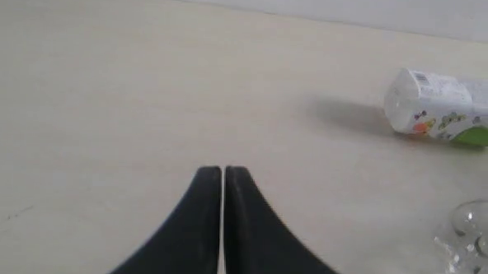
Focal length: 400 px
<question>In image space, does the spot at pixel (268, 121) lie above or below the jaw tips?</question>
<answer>Above.</answer>
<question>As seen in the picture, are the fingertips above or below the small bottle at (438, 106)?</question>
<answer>Below.</answer>
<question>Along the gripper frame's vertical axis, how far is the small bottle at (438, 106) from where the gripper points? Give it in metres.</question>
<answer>0.097 m down.</answer>
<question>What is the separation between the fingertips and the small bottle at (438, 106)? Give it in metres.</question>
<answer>0.385 m.</answer>
